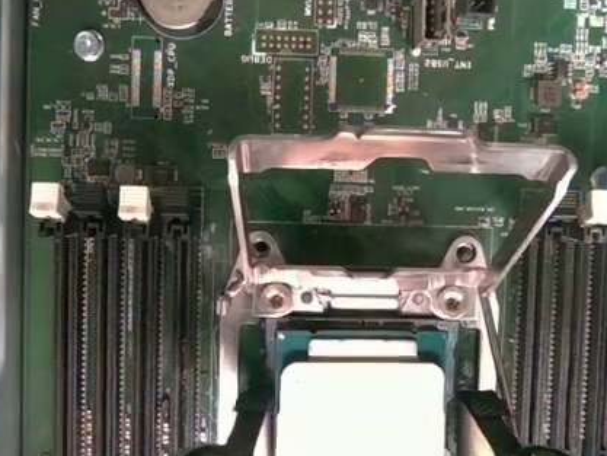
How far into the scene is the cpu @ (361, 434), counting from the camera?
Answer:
14.6 centimeters
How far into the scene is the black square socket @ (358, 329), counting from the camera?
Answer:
15.2 centimeters
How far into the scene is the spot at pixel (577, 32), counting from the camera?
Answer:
15.3 centimeters
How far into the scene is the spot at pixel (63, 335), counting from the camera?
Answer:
15.9 centimeters
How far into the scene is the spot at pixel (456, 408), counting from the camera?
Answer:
13.9 centimeters
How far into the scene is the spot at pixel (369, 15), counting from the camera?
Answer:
15.3 centimeters
